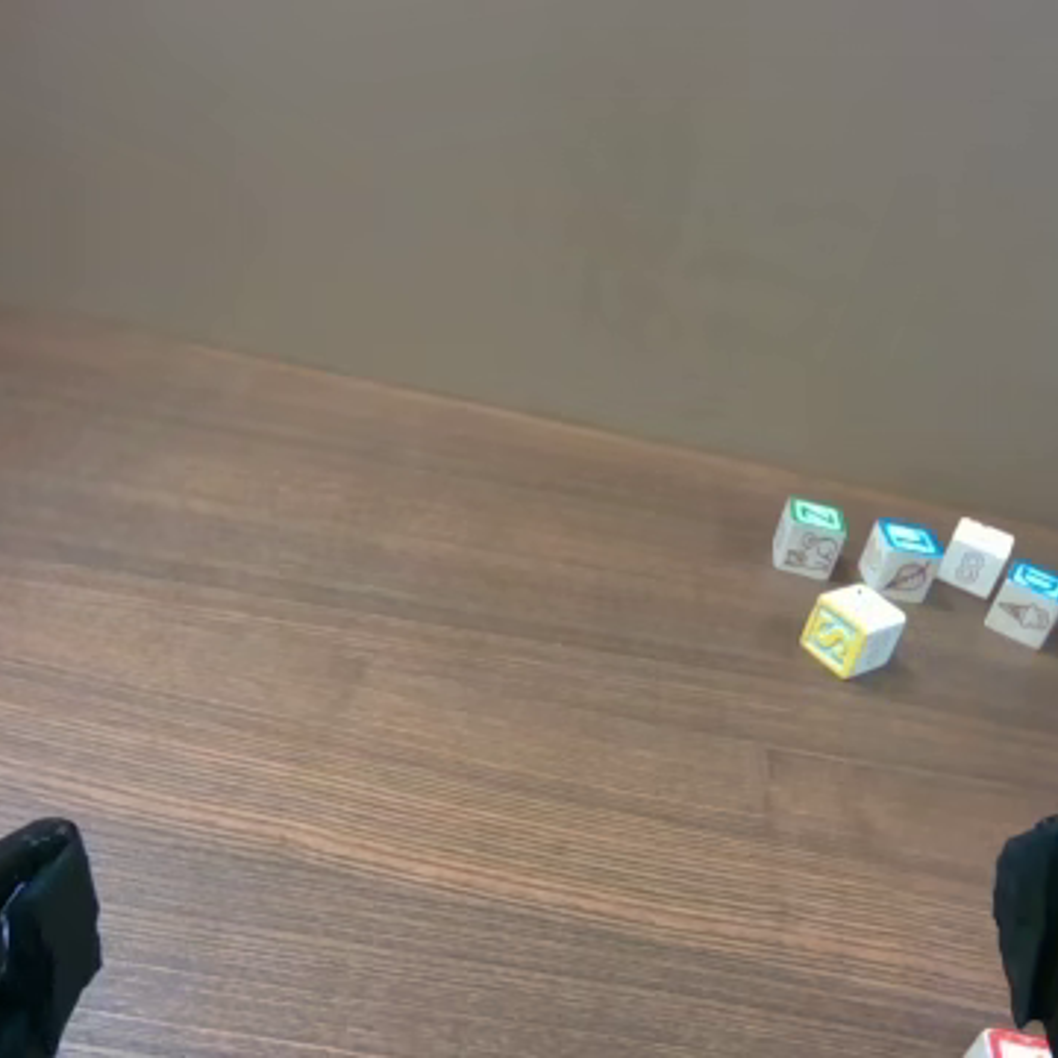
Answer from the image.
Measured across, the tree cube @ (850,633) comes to 4.1cm.
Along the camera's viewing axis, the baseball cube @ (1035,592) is 48.3cm out.
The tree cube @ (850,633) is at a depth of 42.8cm.
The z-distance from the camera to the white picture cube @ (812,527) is 49.8cm.
